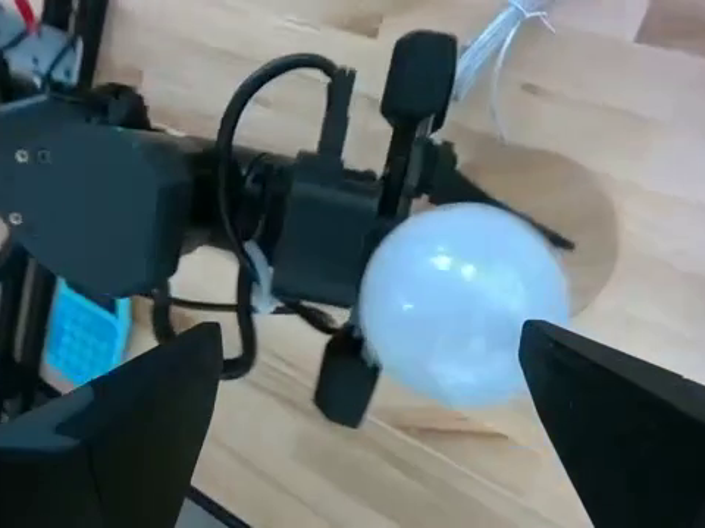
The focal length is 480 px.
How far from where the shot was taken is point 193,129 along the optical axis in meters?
0.512

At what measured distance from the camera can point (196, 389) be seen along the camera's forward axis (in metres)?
0.090

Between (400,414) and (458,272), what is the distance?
365 millimetres

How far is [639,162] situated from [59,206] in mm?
375

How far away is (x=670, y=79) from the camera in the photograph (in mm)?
344

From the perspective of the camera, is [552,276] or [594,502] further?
[552,276]

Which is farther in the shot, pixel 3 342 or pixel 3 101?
pixel 3 342

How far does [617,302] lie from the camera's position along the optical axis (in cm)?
37.6

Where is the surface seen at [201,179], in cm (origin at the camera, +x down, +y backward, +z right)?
(-3.7, -20.8, -6.6)

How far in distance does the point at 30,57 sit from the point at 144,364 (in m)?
0.637

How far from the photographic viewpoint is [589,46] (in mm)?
361

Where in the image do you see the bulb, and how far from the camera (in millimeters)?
(463,305), 126 millimeters

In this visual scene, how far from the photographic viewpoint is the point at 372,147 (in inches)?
17.12

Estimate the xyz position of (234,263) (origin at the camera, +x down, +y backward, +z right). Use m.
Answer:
(-0.001, -0.507, -0.126)

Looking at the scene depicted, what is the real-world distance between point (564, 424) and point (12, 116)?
27.0 centimetres

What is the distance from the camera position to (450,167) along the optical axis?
223 mm

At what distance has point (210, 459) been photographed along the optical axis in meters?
0.561

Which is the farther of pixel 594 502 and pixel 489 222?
pixel 489 222
